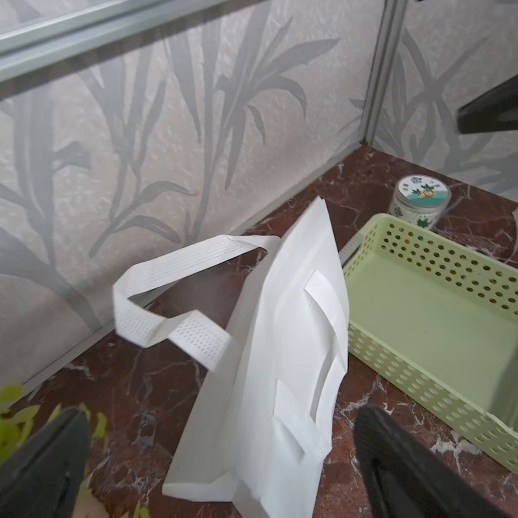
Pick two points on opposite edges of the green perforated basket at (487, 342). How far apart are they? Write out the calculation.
Real span: about 21.8 cm
Opposite edges: (447, 423), (513, 268)
Apparent span = sqrt((513 - 447)^2 + (423 - 268)^2) = 168 px
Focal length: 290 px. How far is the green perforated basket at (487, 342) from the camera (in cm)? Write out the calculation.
Distance from the camera = focal length * real span / apparent span = 290 * 21.8 / 168 = 37.6 cm
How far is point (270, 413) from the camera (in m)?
0.201
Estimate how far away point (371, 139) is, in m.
0.800
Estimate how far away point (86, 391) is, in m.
0.455
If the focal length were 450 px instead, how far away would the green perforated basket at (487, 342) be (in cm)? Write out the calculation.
Distance from the camera = focal length * real span / apparent span = 450 * 21.8 / 168 = 58.4 cm
